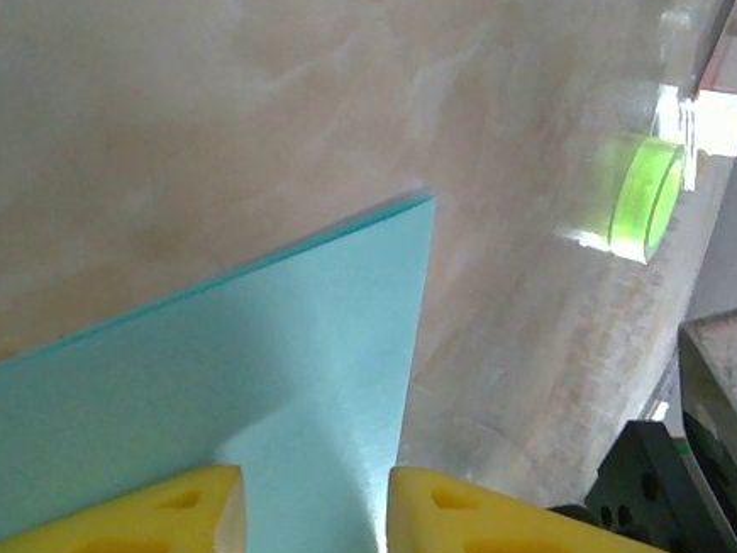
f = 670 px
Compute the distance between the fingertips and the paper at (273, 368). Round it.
about 2 cm
